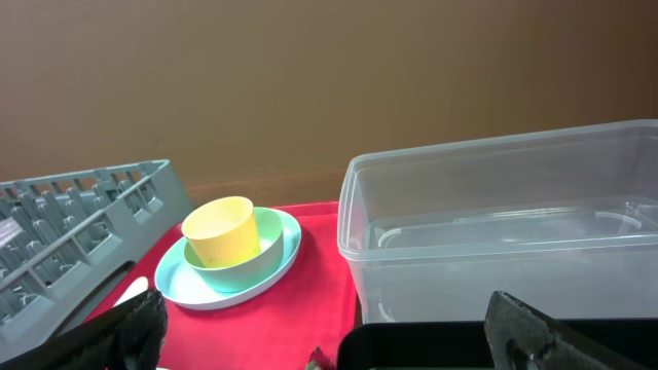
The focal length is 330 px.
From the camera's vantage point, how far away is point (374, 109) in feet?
1.914

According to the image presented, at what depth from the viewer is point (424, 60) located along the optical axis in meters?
0.536

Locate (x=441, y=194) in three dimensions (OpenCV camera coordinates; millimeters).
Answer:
(140, 13, 402)

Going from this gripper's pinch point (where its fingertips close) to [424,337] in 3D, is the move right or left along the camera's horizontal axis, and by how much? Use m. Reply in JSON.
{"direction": "right", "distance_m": 0.074}

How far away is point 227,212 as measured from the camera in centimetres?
36.2

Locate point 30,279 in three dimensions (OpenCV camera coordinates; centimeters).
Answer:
(-28.8, 9.3, 32.2)

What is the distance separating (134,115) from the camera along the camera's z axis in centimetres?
64.7

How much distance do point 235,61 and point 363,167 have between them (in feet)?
1.100

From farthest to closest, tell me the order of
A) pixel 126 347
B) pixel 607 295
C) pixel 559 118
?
pixel 559 118 > pixel 607 295 > pixel 126 347

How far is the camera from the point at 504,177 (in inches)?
15.01

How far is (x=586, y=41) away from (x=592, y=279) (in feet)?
1.466

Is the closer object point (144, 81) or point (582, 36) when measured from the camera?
point (582, 36)

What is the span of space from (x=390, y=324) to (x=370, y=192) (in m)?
0.183

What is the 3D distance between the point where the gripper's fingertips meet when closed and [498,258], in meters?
0.170

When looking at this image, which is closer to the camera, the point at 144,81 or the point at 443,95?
the point at 443,95

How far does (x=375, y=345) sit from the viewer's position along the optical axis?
10.02 inches

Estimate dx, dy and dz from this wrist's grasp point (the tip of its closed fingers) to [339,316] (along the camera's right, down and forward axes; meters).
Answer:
(0.013, 0.091, 0.222)

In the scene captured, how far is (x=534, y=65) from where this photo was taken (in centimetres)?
51.9

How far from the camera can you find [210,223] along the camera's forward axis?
1.146 feet

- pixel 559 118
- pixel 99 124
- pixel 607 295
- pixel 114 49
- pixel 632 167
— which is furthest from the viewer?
pixel 99 124

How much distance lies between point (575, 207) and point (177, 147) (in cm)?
65.9

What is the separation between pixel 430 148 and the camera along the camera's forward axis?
0.380 metres

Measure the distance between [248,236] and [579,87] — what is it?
1.828ft

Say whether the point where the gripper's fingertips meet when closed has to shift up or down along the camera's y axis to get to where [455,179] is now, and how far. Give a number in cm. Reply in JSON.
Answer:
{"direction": "up", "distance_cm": 4.0}

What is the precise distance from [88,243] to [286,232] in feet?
0.772

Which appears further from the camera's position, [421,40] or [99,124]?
[99,124]

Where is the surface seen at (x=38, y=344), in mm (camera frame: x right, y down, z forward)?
(-276, 155, 318)
